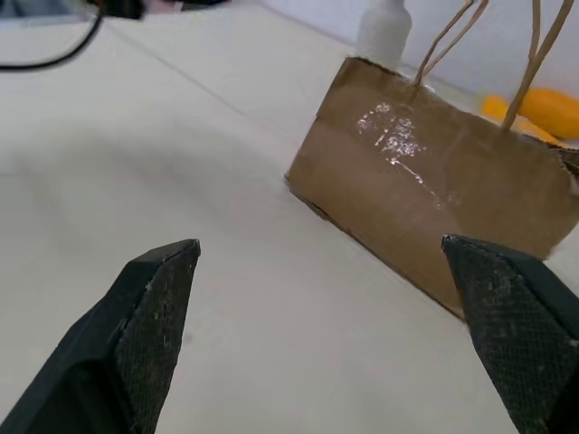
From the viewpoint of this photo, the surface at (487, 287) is 8 cm away.
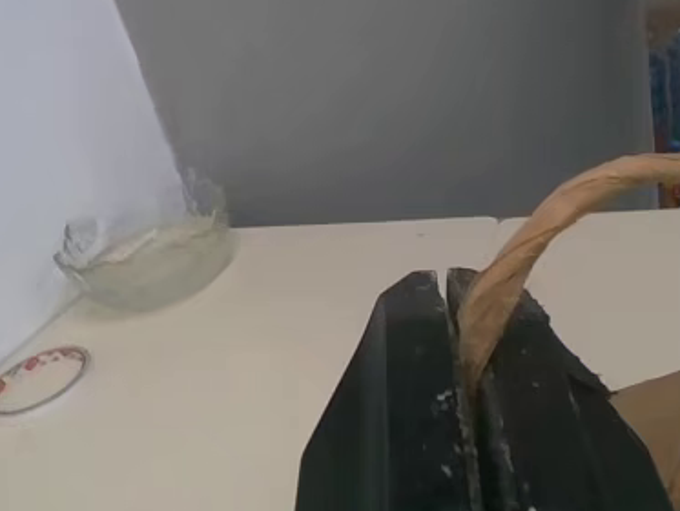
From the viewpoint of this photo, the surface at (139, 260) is 67 cm away.
